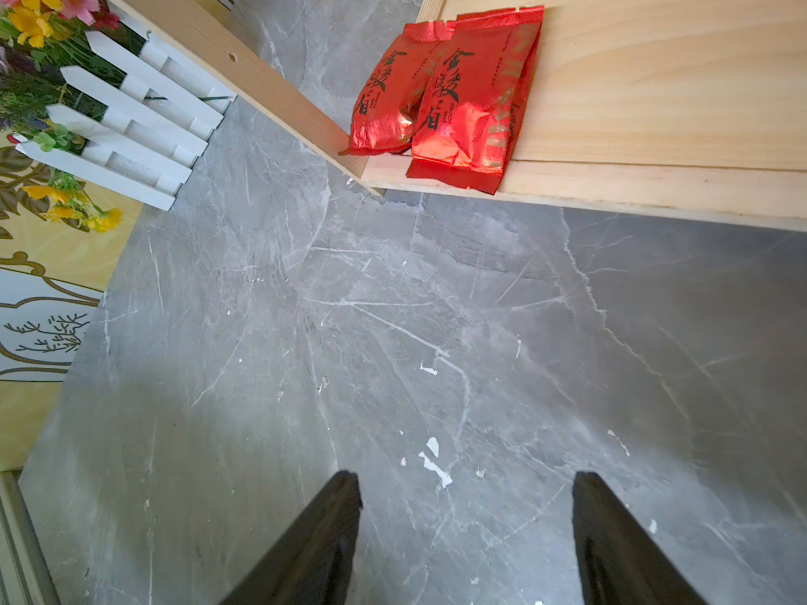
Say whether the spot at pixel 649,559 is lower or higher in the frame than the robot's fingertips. Lower.
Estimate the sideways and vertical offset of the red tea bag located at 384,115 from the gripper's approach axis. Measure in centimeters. Left by 4.6 cm, up by 7.5 cm.
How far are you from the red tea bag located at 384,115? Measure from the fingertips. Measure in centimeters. 19.6 cm.
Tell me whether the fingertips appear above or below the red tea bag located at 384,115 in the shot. Below.
